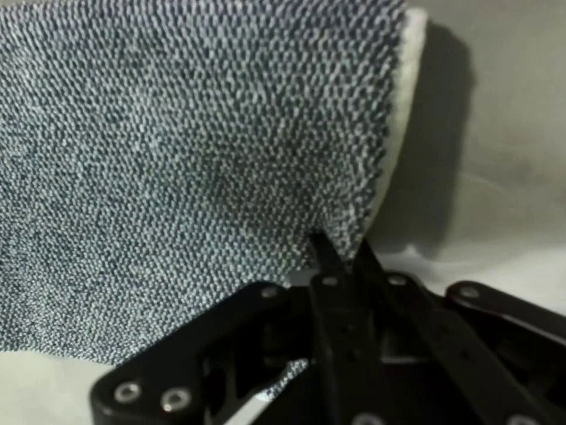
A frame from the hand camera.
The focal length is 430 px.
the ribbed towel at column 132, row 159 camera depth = 0.169m
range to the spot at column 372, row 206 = 0.148m
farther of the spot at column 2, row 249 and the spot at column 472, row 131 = The spot at column 2, row 249
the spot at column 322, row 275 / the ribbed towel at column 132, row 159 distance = 0.090m
